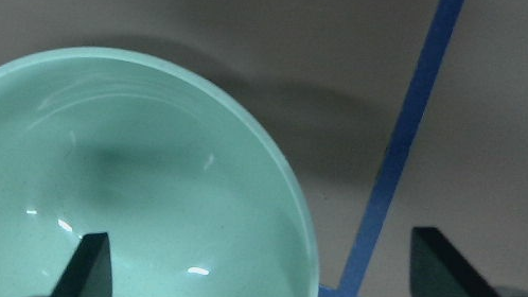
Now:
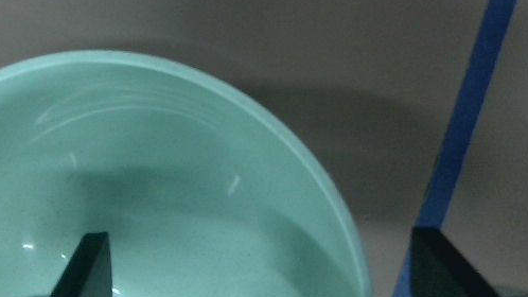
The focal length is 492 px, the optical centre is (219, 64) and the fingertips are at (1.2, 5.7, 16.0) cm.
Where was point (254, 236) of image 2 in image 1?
[226, 210]
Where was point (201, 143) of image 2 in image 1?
[184, 129]
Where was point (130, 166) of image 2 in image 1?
[121, 144]
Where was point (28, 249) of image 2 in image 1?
[29, 215]
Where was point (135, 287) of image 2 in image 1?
[123, 252]
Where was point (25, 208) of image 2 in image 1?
[28, 180]
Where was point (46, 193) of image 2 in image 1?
[46, 167]
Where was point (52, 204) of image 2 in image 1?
[52, 176]
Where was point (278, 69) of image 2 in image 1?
[254, 66]
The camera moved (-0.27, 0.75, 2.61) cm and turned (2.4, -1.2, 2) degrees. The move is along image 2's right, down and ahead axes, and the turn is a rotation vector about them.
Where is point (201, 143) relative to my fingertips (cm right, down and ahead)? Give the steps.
Match in image 1: (184, 129)
Lens distortion: small
With the camera's turn undone = (184, 129) rotated by (-2.4, 1.2, -2) degrees = (197, 151)
Parallax in y = 151 - 143 = 8 px, too small to triangulate
Depth by eye ≈ 18.6 cm
Right of the camera = (x - centre x) × depth / focal length = (201 - 219) × 18.6 / 492 = -0.7 cm
Down from the camera = (y - centre y) × depth / focal length = (143 - 64) × 18.6 / 492 = 3.0 cm
Offset = (right, down, depth) - fingertips = (-0.7, 3.0, 18.6) - (1.2, 5.7, 16.0) = (-1.9, -2.7, 2.6) cm
Would closing now pinch that exact spot? no
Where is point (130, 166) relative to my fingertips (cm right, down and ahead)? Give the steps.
Match in image 1: (121, 144)
Lens distortion: small
With the camera's turn undone = (121, 144) rotated by (-2.4, 1.2, -2) degrees = (134, 168)
Parallax in x = 134 - 130 = 4 px, too small to triangulate
Depth by eye ≈ 19.1 cm
Right of the camera = (x - centre x) × depth / focal length = (130 - 219) × 19.1 / 492 = -3.5 cm
Down from the camera = (y - centre y) × depth / focal length = (166 - 64) × 19.1 / 492 = 4.0 cm
Offset = (right, down, depth) - fingertips = (-3.5, 4.0, 19.1) - (1.2, 5.7, 16.0) = (-4.7, -1.7, 3.1) cm
Would closing now pinch that exact spot? no
